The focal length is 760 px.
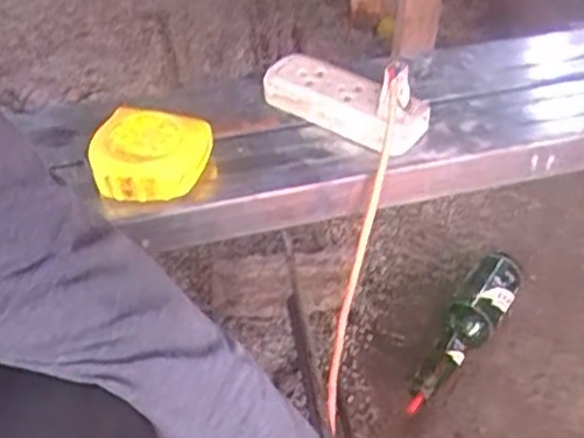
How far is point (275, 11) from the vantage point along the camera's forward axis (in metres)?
1.627

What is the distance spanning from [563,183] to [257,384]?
0.839 m

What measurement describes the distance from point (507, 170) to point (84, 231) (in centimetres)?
40.0

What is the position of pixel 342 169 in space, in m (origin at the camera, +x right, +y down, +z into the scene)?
(0.040, -0.040, 0.615)

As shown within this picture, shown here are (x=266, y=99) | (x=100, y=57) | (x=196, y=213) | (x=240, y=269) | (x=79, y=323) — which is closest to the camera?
(x=79, y=323)

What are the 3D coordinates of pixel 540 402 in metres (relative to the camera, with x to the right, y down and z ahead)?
(0.298, 0.221, 0.905)

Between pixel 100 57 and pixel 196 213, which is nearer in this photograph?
pixel 196 213

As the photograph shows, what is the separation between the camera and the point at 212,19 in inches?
65.16

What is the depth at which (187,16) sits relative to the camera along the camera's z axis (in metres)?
1.696

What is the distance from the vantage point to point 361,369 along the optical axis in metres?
0.936

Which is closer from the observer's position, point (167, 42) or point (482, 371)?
point (482, 371)

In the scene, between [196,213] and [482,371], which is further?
[482,371]

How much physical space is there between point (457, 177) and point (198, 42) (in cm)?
102.9

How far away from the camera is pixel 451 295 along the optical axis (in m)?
0.995

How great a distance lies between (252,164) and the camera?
62.3cm

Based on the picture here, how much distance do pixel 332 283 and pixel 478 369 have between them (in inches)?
8.38

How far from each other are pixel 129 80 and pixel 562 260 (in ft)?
2.798

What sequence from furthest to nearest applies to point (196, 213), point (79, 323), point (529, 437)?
point (529, 437) → point (196, 213) → point (79, 323)

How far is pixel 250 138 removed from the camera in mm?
642

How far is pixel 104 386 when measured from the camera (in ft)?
1.091

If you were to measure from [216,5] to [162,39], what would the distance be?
0.240 meters

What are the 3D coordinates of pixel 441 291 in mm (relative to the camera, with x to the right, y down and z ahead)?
(199, 97, 1010)

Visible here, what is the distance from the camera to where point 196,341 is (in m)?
0.394
